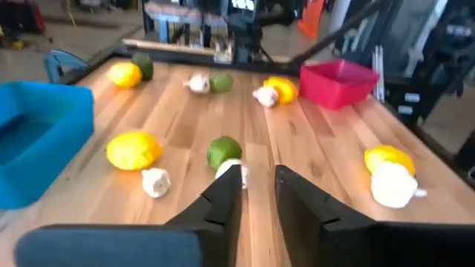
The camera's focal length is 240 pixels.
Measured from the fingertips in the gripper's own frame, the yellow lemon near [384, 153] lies 208mm to the right, 92mm down and 232mm forward.
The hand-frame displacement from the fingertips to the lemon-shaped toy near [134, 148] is 146mm to the left, 67mm down and 190mm forward.
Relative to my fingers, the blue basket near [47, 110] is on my left.
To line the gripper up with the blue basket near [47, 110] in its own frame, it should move 319mm to the left and 38mm down.
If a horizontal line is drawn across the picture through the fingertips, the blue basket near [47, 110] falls above it.
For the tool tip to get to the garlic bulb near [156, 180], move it 108mm to the left, 90mm down and 150mm forward.
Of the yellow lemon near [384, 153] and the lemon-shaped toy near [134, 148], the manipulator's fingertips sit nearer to the lemon-shaped toy.
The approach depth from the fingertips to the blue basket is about 274mm.
